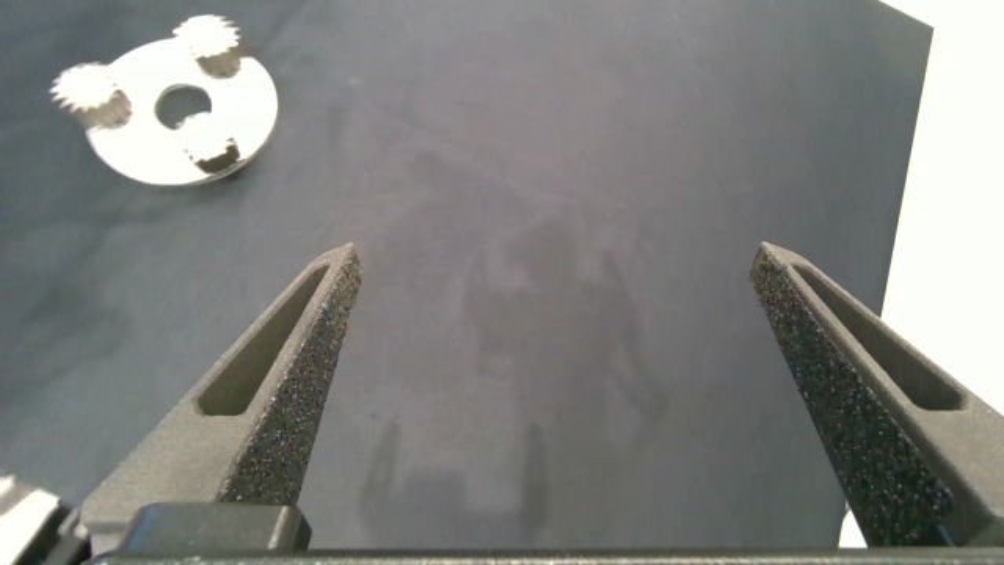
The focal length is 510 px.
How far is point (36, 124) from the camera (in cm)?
31.4
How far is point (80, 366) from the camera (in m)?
0.254
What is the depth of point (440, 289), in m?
0.266
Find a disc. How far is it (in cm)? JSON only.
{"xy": [245, 102], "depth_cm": 31.1}
